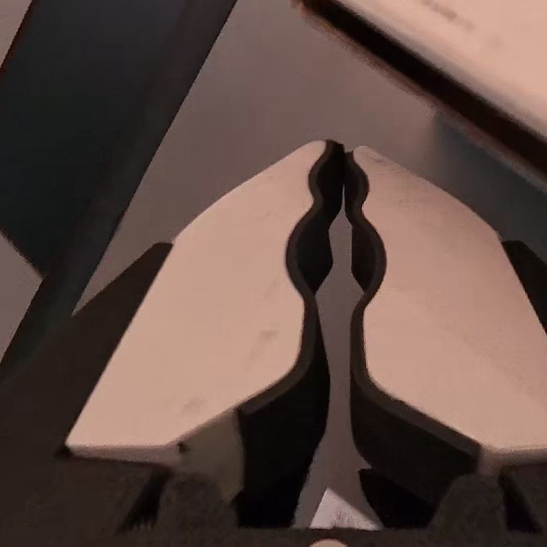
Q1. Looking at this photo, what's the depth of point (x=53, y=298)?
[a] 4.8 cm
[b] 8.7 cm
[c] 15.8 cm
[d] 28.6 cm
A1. d

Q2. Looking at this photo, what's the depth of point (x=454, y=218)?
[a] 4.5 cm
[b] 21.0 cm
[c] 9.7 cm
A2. c

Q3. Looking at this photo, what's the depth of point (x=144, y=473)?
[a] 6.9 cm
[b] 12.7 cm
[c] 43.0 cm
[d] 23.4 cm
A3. a

